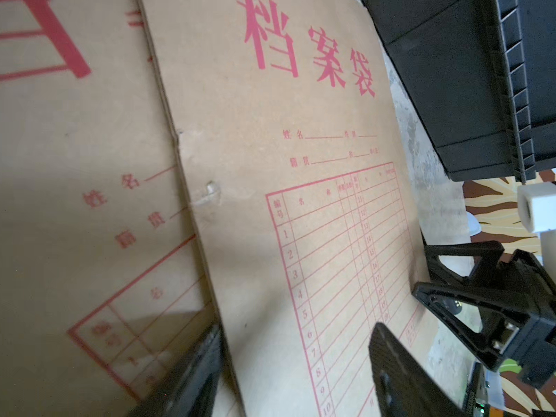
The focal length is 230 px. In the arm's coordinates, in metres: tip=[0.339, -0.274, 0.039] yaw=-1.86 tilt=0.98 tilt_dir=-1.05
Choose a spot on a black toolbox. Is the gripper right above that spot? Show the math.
Black toolbox: pixel (507, 68)
Going straight down, the gripper lands at: (270, 326)
Error right in the picture ≈ 0.231 m
Error up in the picture ≈ 0.205 m
Picture right, in the arm's axes = (cos(yaw), sin(yaw)) = (cos(-1.86), sin(-1.86)) = (-0.285, -0.958)
Picture up, in the arm's axes = (-sin(yaw), cos(yaw)) = (0.958, -0.285)
Move = error right × picture right + error up × picture up = 0.231 × (-0.285, -0.958) + 0.205 × (0.958, -0.285) = (0.131, -0.280) m
Target = tip + move = (0.339, -0.274) + (0.131, -0.280) = (0.470, -0.554) m
Length of the move = √(0.131² + (-0.280)²) = 0.309 m
Lined up (within 0.02 m)? 0.309 ≥ 0.02, so no
